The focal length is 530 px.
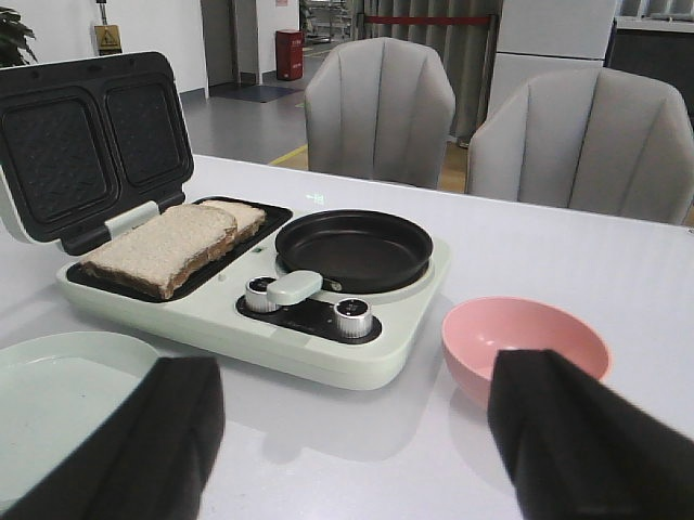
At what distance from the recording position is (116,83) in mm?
588

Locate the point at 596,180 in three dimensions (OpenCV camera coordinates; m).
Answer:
(0.583, -0.155, 1.240)

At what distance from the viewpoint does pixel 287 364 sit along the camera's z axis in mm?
438

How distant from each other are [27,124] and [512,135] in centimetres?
104.0

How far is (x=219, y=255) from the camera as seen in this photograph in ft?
1.79

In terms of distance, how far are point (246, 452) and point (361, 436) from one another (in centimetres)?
8.9

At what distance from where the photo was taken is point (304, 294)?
1.405 ft

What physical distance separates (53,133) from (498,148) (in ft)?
3.23

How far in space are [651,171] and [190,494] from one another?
1274mm

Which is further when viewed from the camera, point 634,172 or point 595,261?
point 634,172

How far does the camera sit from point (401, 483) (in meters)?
0.38

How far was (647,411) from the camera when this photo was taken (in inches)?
17.75

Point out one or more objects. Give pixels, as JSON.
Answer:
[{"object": "pink bowl", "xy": [525, 345]}]

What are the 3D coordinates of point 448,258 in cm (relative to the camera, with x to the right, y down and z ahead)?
(11.1, 1.2, 57.0)

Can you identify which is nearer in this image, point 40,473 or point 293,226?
point 40,473

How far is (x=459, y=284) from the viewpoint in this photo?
2.088 ft

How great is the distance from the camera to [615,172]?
1.21 m

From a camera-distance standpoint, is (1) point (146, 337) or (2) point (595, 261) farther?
(2) point (595, 261)
